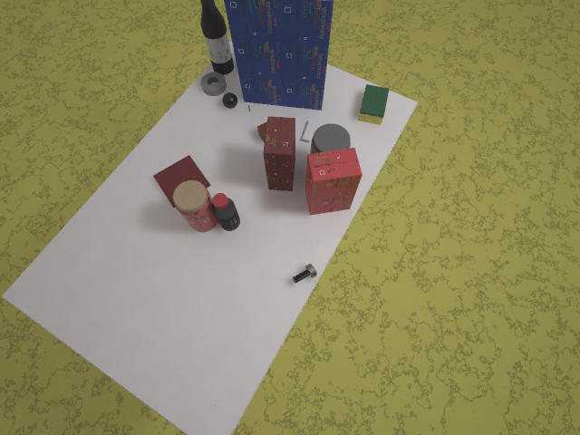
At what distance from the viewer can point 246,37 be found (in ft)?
2.372

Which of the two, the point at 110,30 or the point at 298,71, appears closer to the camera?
the point at 298,71

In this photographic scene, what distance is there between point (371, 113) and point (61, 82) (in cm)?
188.3

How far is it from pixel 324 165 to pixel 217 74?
1.576ft

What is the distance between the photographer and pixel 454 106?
1804 mm

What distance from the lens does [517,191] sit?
160.8 centimetres

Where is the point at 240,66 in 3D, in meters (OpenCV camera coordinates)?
(-0.116, -0.354, 0.799)

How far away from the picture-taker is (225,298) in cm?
71.4

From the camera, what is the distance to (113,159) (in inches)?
67.08

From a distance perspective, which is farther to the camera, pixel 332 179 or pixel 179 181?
pixel 179 181

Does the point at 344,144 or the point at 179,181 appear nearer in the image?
the point at 344,144

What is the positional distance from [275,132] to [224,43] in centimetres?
35.6

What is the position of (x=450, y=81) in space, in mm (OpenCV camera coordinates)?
(884, -750, 1871)

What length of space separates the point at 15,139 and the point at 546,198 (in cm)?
264.5

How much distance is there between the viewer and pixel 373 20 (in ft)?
6.758

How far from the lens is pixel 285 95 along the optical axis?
866mm

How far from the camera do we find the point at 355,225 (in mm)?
1554

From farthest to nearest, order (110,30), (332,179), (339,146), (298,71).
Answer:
(110,30) > (298,71) > (339,146) > (332,179)

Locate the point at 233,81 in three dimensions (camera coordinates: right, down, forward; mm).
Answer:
(-157, -377, 941)

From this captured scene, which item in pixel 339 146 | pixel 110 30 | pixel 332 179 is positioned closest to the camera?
pixel 332 179

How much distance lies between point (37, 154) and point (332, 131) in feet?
5.590

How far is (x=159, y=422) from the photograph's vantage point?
4.144 ft

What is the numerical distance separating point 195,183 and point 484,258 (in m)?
1.338
